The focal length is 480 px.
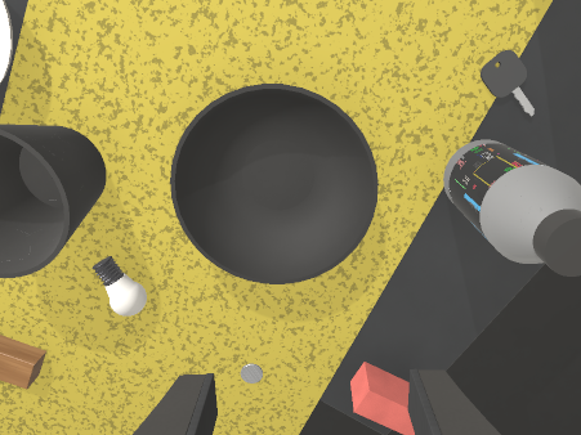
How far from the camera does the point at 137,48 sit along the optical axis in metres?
0.327

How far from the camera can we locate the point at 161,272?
38.1cm

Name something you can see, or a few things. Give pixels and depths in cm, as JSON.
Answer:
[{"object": "coin", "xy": [251, 373], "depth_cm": 40.7}, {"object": "key", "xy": [506, 77], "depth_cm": 31.9}, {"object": "block", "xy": [381, 398], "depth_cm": 37.1}, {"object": "bowl", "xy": [273, 183], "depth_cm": 35.0}, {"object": "bottle", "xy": [526, 207], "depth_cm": 23.9}, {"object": "bulb", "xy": [120, 288], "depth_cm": 36.2}]

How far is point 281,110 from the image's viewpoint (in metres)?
0.323

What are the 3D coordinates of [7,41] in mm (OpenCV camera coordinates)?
(-173, -107, 301)

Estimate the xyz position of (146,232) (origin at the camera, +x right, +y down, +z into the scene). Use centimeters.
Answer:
(-11.0, 1.2, 37.1)

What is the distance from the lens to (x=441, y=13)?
0.312m

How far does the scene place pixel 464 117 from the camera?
0.332 meters

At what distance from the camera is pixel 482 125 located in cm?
33.6

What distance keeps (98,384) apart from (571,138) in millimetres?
428

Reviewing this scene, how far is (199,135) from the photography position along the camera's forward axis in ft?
1.036

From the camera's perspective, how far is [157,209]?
364 millimetres
